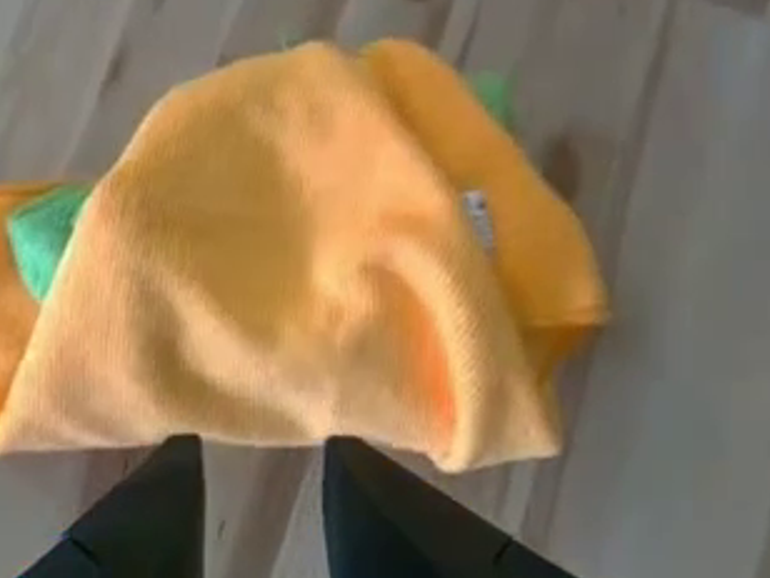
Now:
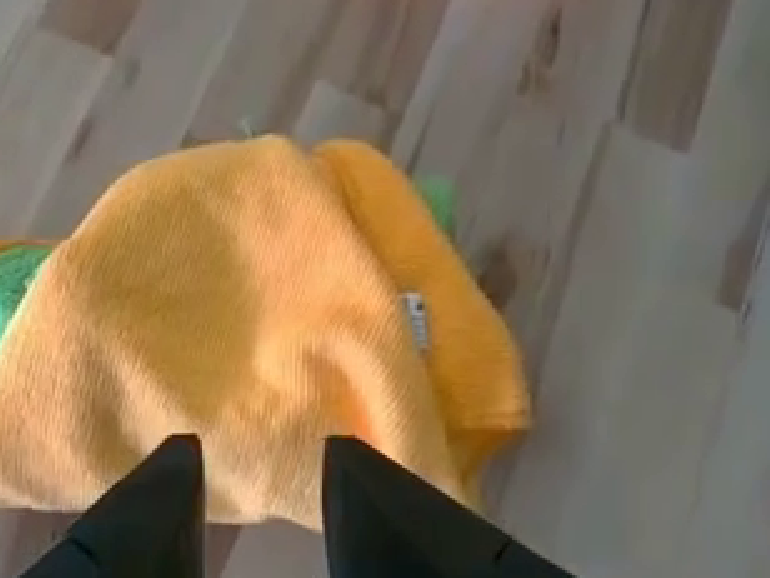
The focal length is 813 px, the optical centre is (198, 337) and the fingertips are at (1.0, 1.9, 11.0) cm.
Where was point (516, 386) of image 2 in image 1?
[589, 280]
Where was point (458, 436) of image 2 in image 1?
[531, 335]
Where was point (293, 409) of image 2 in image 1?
[357, 322]
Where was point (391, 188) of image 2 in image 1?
[442, 86]
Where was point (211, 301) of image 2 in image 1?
[262, 220]
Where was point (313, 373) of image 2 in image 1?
[374, 284]
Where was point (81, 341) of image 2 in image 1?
[132, 274]
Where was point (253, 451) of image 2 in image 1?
[319, 367]
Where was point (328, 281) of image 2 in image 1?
[382, 188]
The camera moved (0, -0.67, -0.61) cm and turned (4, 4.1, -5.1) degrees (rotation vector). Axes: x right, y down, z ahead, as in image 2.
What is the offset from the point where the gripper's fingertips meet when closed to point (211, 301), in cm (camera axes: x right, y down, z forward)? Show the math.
In image 1: (262, 220)
Lens distortion: small
With the camera's turn undone = (262, 220) rotated by (-4, -4.1, 5.1) degrees = (211, 281)
Disparity in y = 281 - 301 = -20 px
Pixels from centre = 281 - 337 = -56 px
Depth = (focal length × move down - pixels from centre × move ahead) / disparity = (813 × (-0.67) - (-56) × (-0.61)) / (-20) = (-544.71 - 34.16) / (-20) = -578.87 / (-20) = 28.9 cm
Right of the camera = (x - centre x) × depth / focal length = (211 - 198) × 28.9 / 813 = 0.5 cm
Down from the camera = (y - centre y) × depth / focal length = (301 - 337) × 28.9 / 813 = -1.3 cm
From the fingertips = (right, down, depth) - fingertips = (0.5, -1.3, 28.9) - (1.0, 1.9, 11.0) = (-0.5, -3.2, 17.9) cm
Between the fingers? no
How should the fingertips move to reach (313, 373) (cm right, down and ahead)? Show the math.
In image 1: (374, 284)
Lens distortion: small
With the camera's turn undone = (374, 284) rotated by (-4, -4.1, 5.1) degrees = (315, 354)
Disparity in y = 354 - 373 = -19 px
Pixels from centre = 354 - 337 = 17 px
Depth = (focal length × move down - pixels from centre × move ahead) / disparity = (813 × (-0.67) - 17 × (-0.61)) / (-19) = (-544.71 - (-10.37)) / (-19) = -534.34 / (-19) = 28.1 cm
Right of the camera = (x - centre x) × depth / focal length = (313 - 198) × 28.1 / 813 = 4.0 cm
Down from the camera = (y - centre y) × depth / focal length = (373 - 337) × 28.1 / 813 = 1.2 cm
From the fingertips = (right, down, depth) - fingertips = (4.0, 1.2, 28.1) - (1.0, 1.9, 11.0) = (3.0, -0.7, 17.1) cm
Between the fingers? no
